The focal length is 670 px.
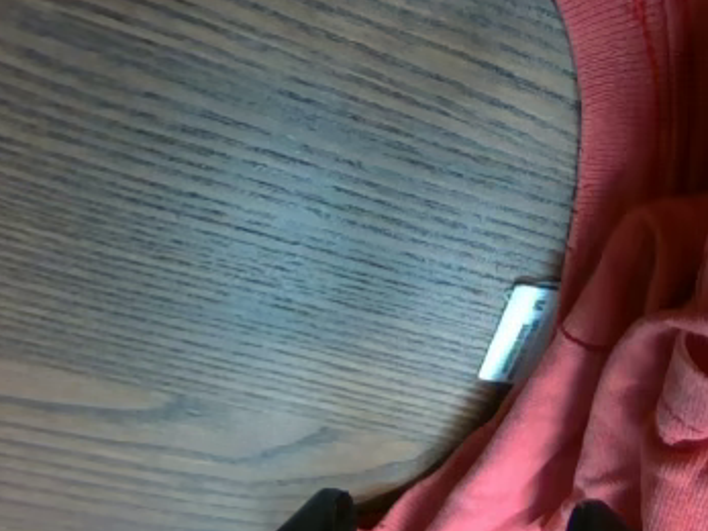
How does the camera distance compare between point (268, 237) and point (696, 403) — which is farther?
point (268, 237)

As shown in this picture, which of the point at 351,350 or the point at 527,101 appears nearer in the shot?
the point at 527,101

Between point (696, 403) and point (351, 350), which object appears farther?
point (351, 350)

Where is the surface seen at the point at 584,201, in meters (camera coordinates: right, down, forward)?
(0.048, -0.014, 0.133)

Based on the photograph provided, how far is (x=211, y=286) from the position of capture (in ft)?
0.515

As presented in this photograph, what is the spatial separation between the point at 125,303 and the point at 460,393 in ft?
0.273

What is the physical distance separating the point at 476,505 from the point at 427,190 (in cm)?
8.6

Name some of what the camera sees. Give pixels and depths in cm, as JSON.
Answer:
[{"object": "white label", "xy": [519, 335], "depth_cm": 15.7}]

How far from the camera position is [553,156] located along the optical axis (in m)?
0.129

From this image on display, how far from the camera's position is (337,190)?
139mm

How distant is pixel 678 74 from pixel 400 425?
0.112 m

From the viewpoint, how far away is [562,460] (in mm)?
159

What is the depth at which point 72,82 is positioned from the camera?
0.432 feet

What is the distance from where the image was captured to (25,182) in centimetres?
14.6

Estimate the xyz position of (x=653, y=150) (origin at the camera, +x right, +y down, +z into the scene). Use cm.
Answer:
(5.9, -2.3, 12.4)

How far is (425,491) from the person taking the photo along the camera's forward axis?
19.0 cm

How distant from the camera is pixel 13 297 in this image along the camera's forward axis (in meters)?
0.164

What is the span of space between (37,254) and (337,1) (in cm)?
8.7
